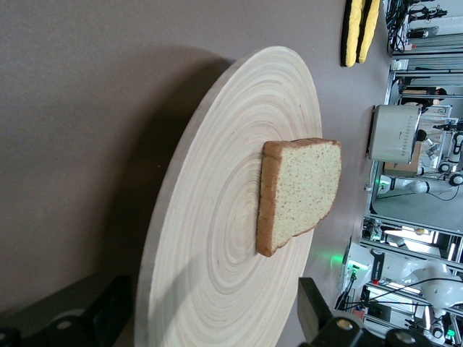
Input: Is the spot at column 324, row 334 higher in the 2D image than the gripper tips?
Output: no
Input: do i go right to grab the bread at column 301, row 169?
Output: yes
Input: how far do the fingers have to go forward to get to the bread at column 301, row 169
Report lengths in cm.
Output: about 12.9 centimeters
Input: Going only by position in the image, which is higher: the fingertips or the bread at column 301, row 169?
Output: the bread at column 301, row 169
